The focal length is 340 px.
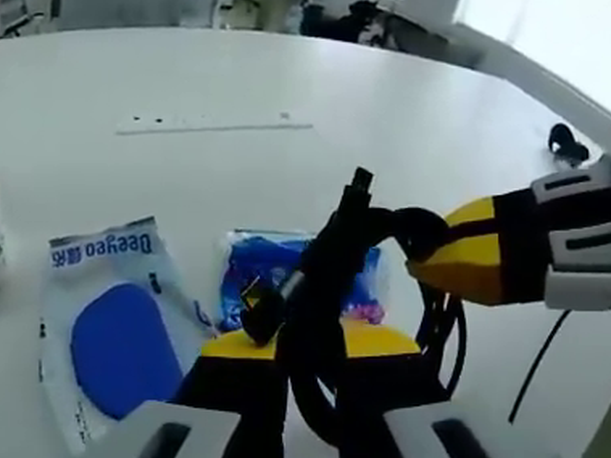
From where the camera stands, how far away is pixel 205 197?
0.341m

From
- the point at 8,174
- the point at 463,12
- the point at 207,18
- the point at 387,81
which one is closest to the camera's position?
the point at 8,174

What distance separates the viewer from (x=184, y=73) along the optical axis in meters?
0.560

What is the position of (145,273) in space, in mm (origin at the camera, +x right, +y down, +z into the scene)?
(-126, 38, 249)

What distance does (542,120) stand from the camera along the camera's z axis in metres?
1.085

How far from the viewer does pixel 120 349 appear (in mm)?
198

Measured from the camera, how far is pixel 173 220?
0.308 m

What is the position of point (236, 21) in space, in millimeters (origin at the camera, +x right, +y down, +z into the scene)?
(-945, -2772, 3933)

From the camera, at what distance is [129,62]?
55.4 centimetres

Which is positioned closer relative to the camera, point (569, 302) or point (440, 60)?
point (569, 302)

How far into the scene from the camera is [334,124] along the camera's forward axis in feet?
1.752

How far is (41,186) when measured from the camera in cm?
28.4

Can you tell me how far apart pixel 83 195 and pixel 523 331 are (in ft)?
1.577

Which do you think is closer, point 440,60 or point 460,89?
point 460,89

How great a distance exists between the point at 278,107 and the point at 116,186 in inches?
12.11

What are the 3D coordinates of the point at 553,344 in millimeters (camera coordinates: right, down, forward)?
(276, 141, 294)

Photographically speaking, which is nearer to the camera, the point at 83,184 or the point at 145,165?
the point at 83,184

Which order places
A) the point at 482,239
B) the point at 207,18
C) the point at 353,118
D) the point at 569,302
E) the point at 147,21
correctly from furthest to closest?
the point at 207,18 → the point at 147,21 → the point at 353,118 → the point at 482,239 → the point at 569,302

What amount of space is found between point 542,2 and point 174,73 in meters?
2.473

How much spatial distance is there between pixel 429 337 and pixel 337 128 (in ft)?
1.398

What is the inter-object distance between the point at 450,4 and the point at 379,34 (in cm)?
68.9

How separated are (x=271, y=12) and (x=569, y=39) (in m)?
3.107

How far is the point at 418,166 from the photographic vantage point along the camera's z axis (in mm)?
500
